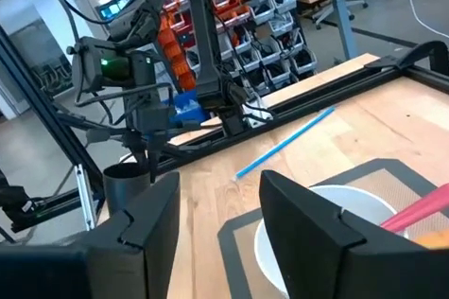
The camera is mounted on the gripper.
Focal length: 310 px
How far is the bowl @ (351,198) displaced vertically from the end effector's aim, in the end effector frame? (in metres) down by 0.143
In the wrist-mounted camera's frame, is an up or a down shift needed to point at the red-handled utensil @ (443,198)? down
Tell me the distance from the viewpoint to the bowl. (in metres) Leave out the unit. 0.356
Estimate the distance from the camera to the red-handled utensil @ (443,198). (in metres) Leave out the unit. 0.261
Which way should the end effector shift to line up with the bowl, left or right? right
teleop check: sideways distance from claw to the red-handled utensil @ (443,198)? (in metres) right by 0.207
